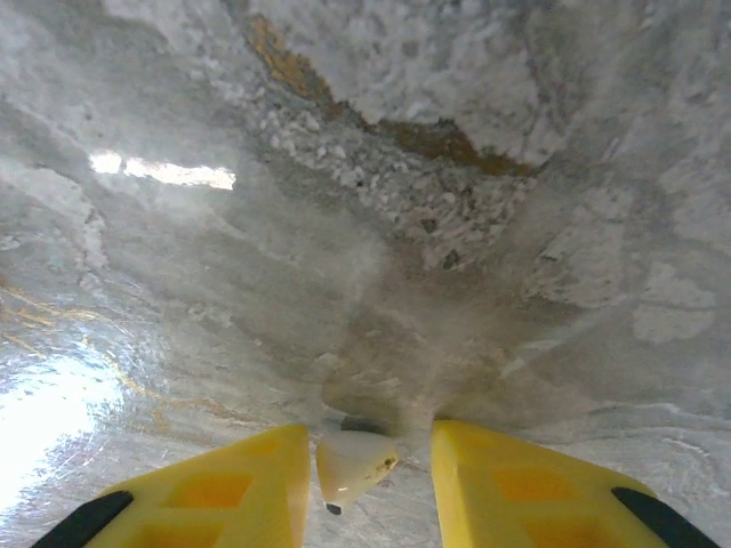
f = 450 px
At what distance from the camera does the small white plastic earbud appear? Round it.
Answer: 0.09 m
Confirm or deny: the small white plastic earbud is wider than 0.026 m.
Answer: No
